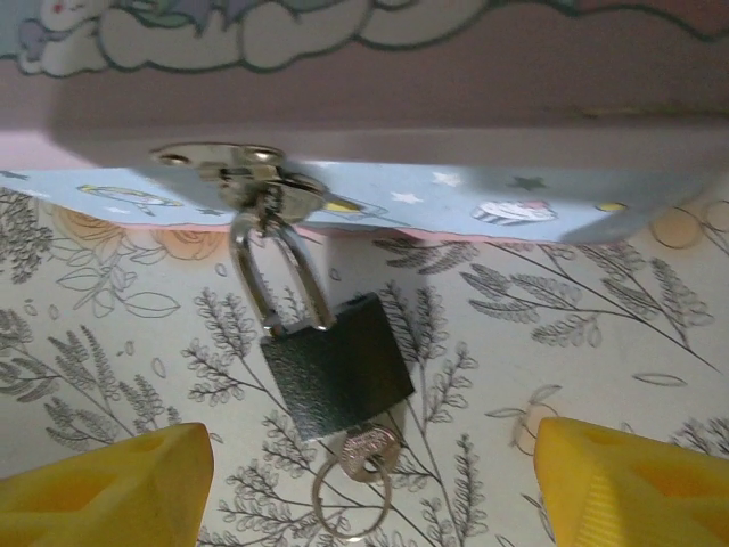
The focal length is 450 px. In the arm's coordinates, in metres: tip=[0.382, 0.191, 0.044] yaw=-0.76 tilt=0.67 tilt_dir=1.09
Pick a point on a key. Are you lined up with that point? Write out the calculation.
Key: pixel (363, 447)
Spot straight below the gripper: (395, 423)
Gap right in the picture ~ -0.009 m
Gap up in the picture ~ -0.006 m
Picture right, in the arm's axes = (cos(yaw), sin(yaw)) = (cos(-0.76), sin(-0.76)) = (0.725, -0.689)
Picture up, in the arm's axes = (-sin(yaw), cos(yaw)) = (0.689, 0.725)
Move = gap right * picture right + gap up * picture up = -0.009 * (0.725, -0.689) + (-0.006) * (0.689, 0.725) = (-0.011, 0.002) m
Goal = tip + move = (0.382, 0.191) + (-0.011, 0.002) = (0.371, 0.193) m
Length of the move = sqrt((-0.011)**2 + 0.002**2) = 0.011 m
Lined up (within 0.02 m)? 0.011 < 0.02, so yes
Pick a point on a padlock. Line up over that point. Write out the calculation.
Padlock: pixel (341, 365)
Spot straight below the gripper: (395, 423)
Gap right in the picture ~ -0.010 m
Gap up in the picture ~ 0.016 m
Picture right, in the arm's axes = (cos(yaw), sin(yaw)) = (cos(-0.76), sin(-0.76)) = (0.725, -0.689)
Picture up, in the arm's axes = (-sin(yaw), cos(yaw)) = (0.689, 0.725)
Move = gap right * picture right + gap up * picture up = -0.010 * (0.725, -0.689) + 0.016 * (0.689, 0.725) = (0.004, 0.018) m
Goal = tip + move = (0.382, 0.191) + (0.004, 0.018) = (0.386, 0.209) m
Length of the move = sqrt(0.004**2 + 0.018**2) = 0.018 m
Lined up to begin with (within 0.02 m)? 0.018 < 0.02, so yes
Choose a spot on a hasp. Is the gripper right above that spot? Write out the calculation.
Hasp: pixel (244, 182)
Spot straight below the gripper: (395, 423)
Gap right in the picture ~ -0.018 m
Gap up in the picture ~ 0.049 m
Picture right, in the arm's axes = (cos(yaw), sin(yaw)) = (cos(-0.76), sin(-0.76)) = (0.725, -0.689)
Picture up, in the arm's axes = (-sin(yaw), cos(yaw)) = (0.689, 0.725)
Move = gap right * picture right + gap up * picture up = -0.018 * (0.725, -0.689) + 0.049 * (0.689, 0.725) = (0.021, 0.048) m
Goal = tip + move = (0.382, 0.191) + (0.021, 0.048) = (0.403, 0.239) m
Length of the move = sqrt(0.021**2 + 0.048**2) = 0.052 m
Lined up (within 0.02 m)? 0.052 >= 0.02, so no
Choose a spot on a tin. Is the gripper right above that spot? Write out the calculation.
Tin: pixel (375, 138)
Spot straight below the gripper: (395, 423)
Gap right in the picture ~ 0.010 m (measured in the arm's xy plane; from this camera angle, the point appears left of the landing spot)
Gap up in the picture ~ 0.046 m
Picture right, in the arm's axes = (cos(yaw), sin(yaw)) = (cos(-0.76), sin(-0.76)) = (0.725, -0.689)
Picture up, in the arm's axes = (-sin(yaw), cos(yaw)) = (0.689, 0.725)
Move = gap right * picture right + gap up * picture up = 0.010 * (0.725, -0.689) + 0.046 * (0.689, 0.725) = (0.039, 0.026) m
Goal = tip + move = (0.382, 0.191) + (0.039, 0.026) = (0.421, 0.217) m
Length of the move = sqrt(0.039**2 + 0.026**2) = 0.047 m
Lined up (within 0.02 m)? 0.047 >= 0.02, so no
